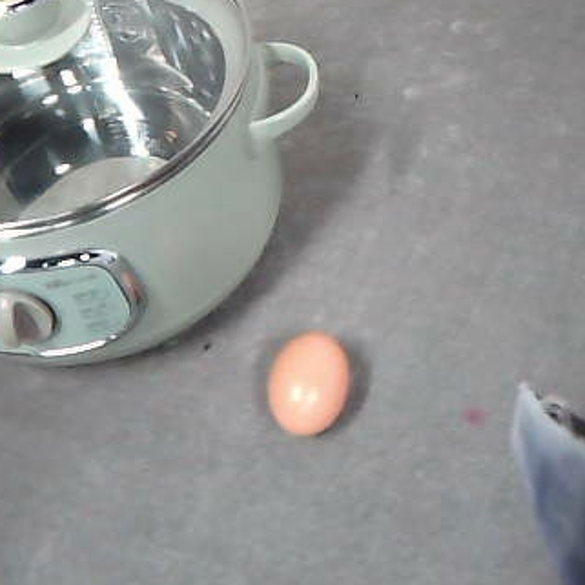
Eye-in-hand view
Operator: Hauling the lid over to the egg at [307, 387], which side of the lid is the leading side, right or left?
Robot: right
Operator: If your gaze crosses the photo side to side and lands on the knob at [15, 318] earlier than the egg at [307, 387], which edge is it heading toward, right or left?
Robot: right
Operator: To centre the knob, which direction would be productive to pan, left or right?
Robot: left
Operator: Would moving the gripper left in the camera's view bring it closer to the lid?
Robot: yes
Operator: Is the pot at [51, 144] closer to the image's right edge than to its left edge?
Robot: no
